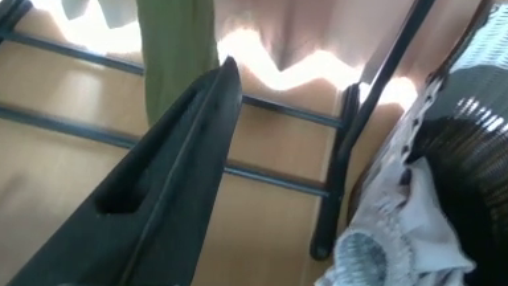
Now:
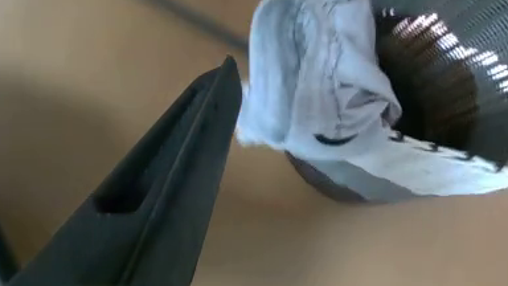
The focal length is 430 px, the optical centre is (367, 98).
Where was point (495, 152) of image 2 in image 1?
out of view
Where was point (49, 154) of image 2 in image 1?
out of view
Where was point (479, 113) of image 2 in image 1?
out of view
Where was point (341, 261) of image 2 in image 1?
out of view
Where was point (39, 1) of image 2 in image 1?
hidden
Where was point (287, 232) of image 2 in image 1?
out of view
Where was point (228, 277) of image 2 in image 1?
out of view
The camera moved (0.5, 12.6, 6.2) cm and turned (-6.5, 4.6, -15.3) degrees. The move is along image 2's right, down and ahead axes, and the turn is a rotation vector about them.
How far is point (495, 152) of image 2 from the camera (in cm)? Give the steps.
Match in image 1: out of view, so can't triangulate
Estimated depth ≈ 67.3 cm
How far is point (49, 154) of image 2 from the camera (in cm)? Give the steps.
Match in image 1: out of view, so can't triangulate
Estimated depth ≈ 60.5 cm
